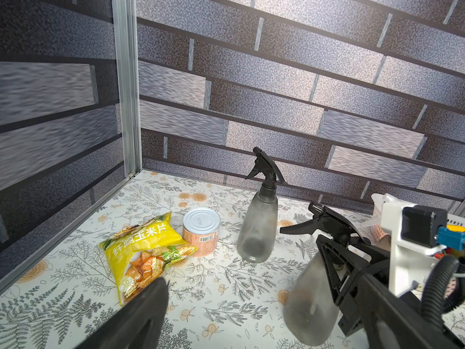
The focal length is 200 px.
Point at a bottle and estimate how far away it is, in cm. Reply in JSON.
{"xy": [256, 238], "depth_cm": 39.3}
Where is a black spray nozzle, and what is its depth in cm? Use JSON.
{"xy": [326, 221], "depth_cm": 26.6}
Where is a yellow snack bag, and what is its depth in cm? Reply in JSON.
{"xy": [148, 246], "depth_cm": 34.2}
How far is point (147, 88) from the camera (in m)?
0.561
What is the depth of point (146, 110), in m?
0.587
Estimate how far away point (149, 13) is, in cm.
48.8
